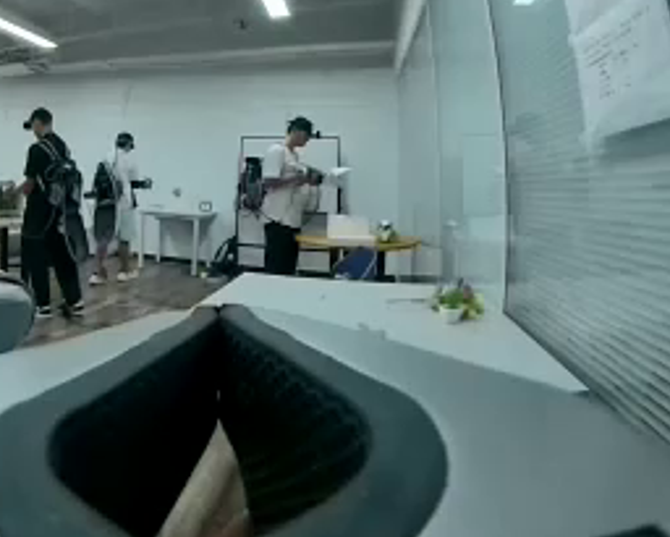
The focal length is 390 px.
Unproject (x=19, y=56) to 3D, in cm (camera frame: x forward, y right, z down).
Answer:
(405.0, -467.3, -288.7)

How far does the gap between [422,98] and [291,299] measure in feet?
6.824

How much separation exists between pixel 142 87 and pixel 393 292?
492.3cm

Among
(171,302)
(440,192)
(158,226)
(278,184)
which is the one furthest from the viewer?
(158,226)

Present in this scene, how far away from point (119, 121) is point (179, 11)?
1870mm

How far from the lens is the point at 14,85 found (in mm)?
4645

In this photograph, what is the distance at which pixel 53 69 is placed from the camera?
433.3 centimetres

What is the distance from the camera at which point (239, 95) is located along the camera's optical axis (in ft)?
15.361

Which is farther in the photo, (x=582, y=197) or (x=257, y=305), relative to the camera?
(x=257, y=305)

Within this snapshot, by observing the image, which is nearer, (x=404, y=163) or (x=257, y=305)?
(x=257, y=305)

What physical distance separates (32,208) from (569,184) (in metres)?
3.481

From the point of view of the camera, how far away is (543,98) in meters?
1.031

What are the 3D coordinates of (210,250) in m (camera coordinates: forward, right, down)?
(5.032, -1.571, -0.184)

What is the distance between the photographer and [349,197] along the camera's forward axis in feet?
15.674

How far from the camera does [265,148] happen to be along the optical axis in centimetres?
472.4

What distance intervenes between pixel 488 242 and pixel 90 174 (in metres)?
5.447

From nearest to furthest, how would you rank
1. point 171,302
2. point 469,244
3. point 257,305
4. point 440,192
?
point 257,305, point 469,244, point 440,192, point 171,302

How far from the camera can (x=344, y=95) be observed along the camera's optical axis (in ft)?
15.097

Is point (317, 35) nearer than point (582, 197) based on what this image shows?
No

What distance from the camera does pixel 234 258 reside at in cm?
493.6

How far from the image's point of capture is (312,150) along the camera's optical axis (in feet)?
14.809

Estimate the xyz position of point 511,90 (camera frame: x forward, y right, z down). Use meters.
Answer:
(1.230, 0.611, -0.535)

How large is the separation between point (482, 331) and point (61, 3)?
609.5 cm
